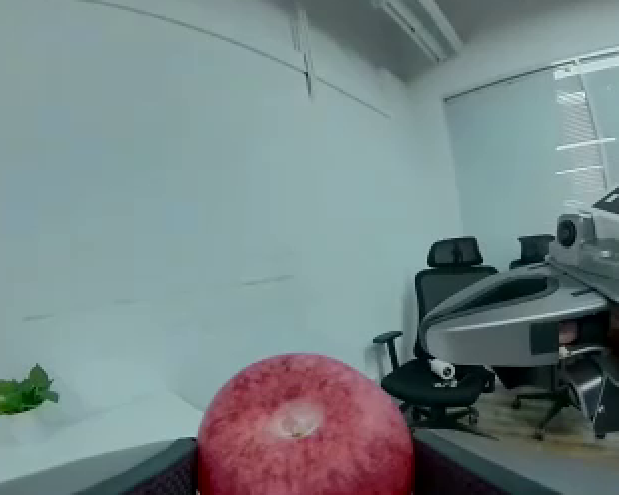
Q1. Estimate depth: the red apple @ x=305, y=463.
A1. 2.4 inches.

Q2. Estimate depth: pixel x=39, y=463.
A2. 16.2 inches.

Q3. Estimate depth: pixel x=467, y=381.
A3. 51.1 inches.

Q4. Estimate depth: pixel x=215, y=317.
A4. 40.8 inches.

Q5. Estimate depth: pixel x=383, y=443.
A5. 2.6 inches.

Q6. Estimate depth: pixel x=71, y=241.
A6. 28.9 inches.

